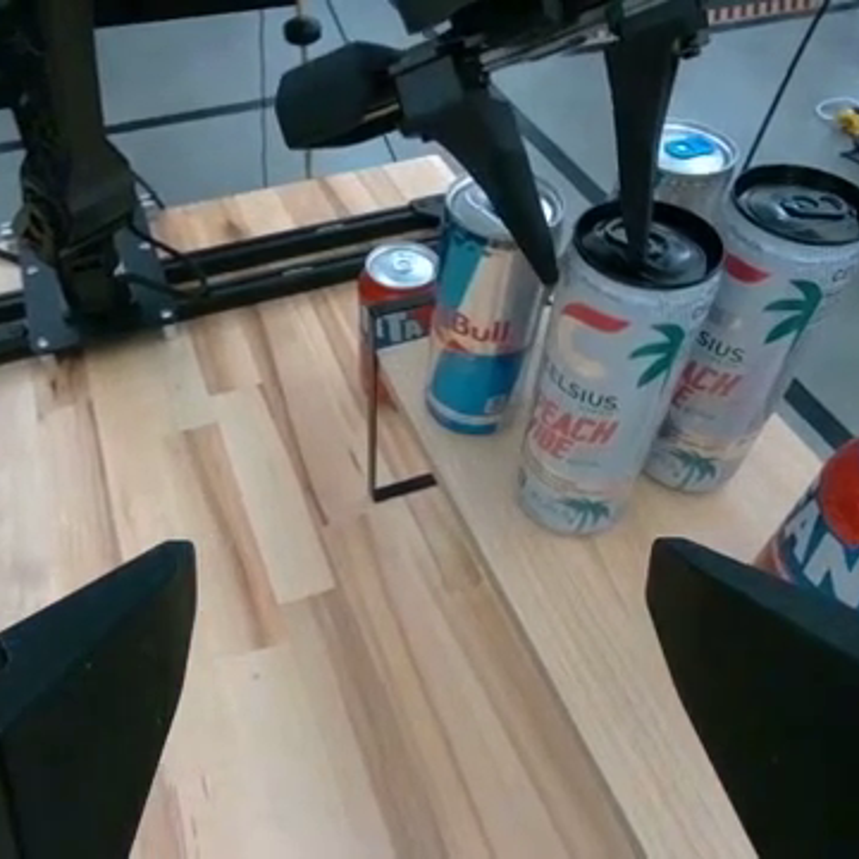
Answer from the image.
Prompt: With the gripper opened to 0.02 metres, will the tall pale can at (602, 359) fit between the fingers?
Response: no

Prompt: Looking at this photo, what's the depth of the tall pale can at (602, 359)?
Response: 11.2 inches

